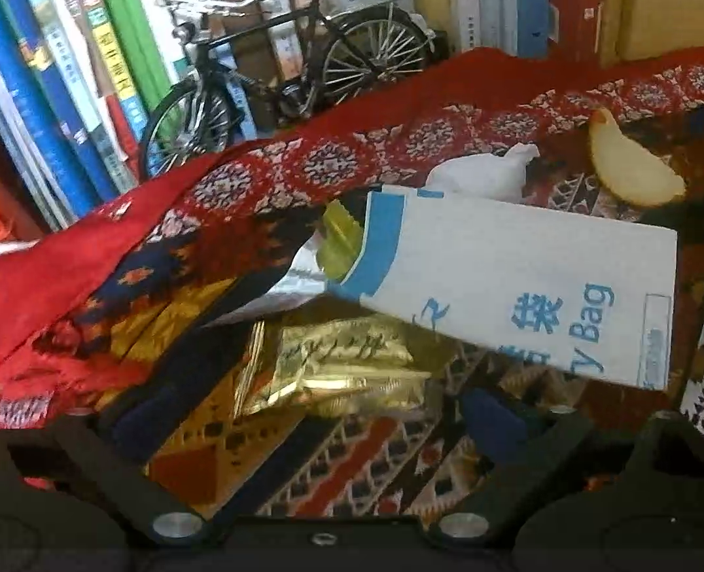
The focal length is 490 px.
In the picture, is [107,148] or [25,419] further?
[107,148]

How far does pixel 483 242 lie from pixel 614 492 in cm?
11.6

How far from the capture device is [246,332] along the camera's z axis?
188 millimetres

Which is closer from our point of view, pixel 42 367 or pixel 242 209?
pixel 42 367

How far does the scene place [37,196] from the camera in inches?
8.99

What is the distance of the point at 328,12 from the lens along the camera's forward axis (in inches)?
9.26

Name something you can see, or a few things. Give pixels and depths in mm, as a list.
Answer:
- gold wrapper (333,371): 165 mm
- white paper bag (515,285): 160 mm

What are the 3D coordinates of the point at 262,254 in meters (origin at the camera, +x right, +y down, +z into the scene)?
(-0.040, -0.014, 0.213)

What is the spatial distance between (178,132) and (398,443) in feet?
0.601

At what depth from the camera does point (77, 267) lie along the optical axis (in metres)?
0.198

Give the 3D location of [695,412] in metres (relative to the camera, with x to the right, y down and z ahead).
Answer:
(0.123, 0.046, 0.138)

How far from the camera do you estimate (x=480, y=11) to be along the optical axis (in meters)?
0.272

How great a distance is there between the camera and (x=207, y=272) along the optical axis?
210 mm

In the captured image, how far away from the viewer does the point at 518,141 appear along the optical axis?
238 millimetres

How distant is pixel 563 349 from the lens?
143mm

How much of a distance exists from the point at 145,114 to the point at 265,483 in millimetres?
187

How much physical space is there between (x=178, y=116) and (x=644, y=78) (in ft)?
0.937

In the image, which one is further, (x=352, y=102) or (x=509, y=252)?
(x=352, y=102)
